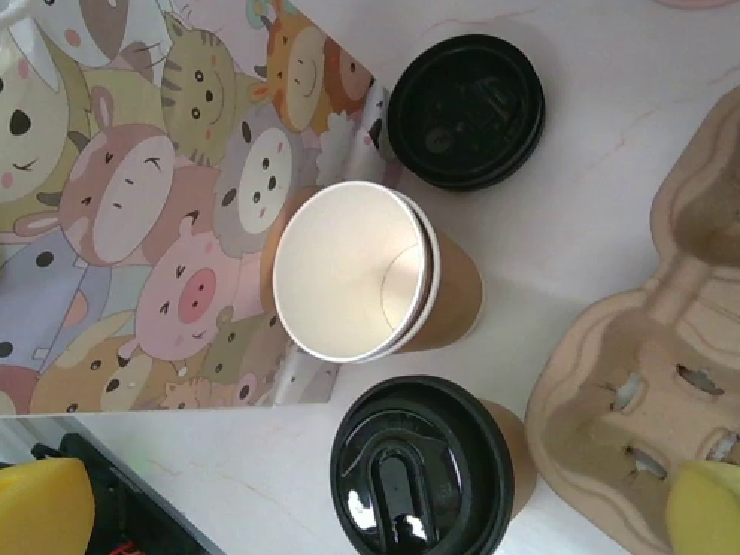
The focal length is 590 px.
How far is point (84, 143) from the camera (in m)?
0.210
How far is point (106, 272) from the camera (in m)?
0.237
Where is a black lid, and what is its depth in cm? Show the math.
Pixel: (422, 470)
Edges: (330, 480), (512, 480)
Size in the image = 512 - 330 = 182 px
Actual size: about 8.1 cm
Depth = focal length * actual size / size in the image = 590 * 8.1 / 182 = 26.3 cm
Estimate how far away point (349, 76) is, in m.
0.330
